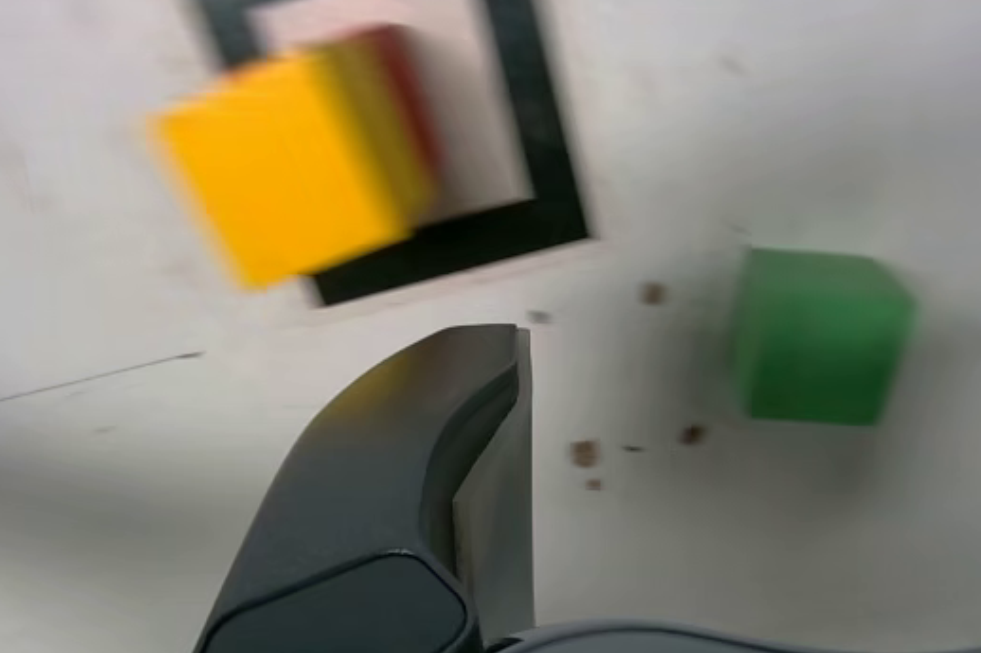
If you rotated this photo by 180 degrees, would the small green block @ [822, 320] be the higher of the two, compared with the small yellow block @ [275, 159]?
yes
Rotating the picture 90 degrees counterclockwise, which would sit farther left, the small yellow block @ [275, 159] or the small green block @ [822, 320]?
the small yellow block
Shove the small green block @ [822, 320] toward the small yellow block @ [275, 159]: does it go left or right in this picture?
left
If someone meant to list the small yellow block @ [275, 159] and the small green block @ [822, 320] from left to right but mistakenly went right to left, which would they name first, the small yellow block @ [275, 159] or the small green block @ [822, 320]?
the small green block
